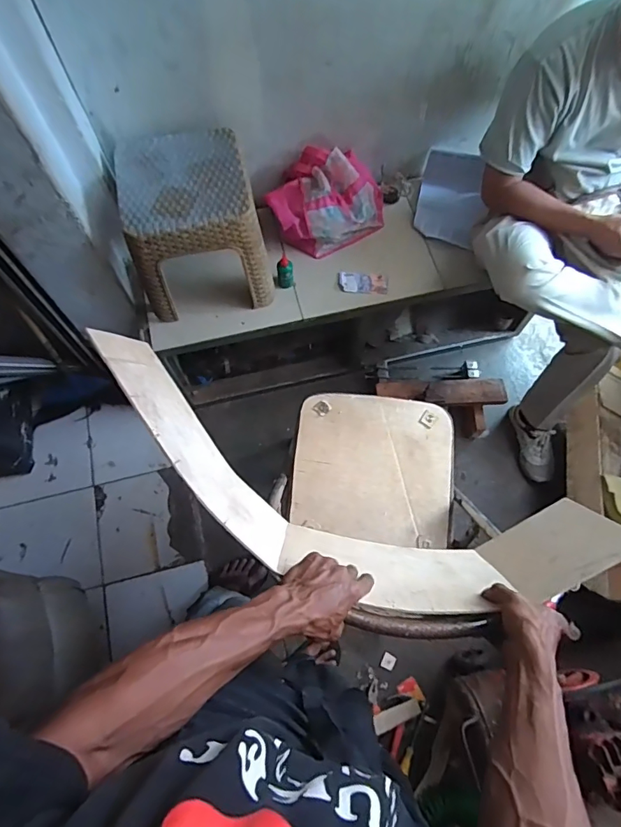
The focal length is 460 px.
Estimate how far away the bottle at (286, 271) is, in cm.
123.5
